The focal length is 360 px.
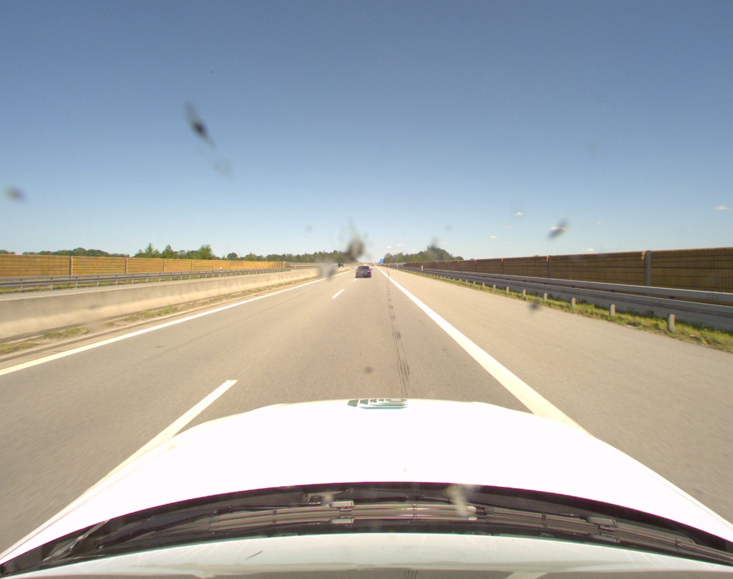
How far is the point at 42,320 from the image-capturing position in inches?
323

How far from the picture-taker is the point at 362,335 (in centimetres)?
787

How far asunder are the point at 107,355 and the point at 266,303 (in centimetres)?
820

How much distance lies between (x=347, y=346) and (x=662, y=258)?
947cm

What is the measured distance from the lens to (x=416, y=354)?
6.22 metres

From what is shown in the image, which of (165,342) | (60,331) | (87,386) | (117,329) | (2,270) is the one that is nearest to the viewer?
(87,386)

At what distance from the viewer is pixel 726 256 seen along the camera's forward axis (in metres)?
8.18

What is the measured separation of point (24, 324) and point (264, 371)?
6.22m

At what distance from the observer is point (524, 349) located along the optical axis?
6360 mm

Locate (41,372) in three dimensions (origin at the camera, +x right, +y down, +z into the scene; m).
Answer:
(-4.72, 1.17, 5.46)

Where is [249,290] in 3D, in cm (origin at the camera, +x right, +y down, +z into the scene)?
(-657, 3, 2064)

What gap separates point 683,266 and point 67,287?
33.3 metres

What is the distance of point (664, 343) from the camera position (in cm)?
669

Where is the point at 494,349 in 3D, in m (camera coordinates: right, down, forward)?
(2.24, 1.03, 6.42)

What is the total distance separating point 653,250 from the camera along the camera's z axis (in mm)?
10335

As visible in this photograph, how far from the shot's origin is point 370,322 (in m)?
9.58

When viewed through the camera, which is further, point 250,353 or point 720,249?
point 720,249

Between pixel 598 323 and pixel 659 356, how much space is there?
3314mm

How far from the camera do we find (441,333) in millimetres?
8034

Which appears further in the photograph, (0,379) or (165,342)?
(165,342)

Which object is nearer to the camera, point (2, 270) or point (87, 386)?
point (87, 386)

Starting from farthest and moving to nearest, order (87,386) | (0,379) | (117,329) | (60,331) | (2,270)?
(2,270), (117,329), (60,331), (0,379), (87,386)

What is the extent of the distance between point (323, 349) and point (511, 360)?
125 inches
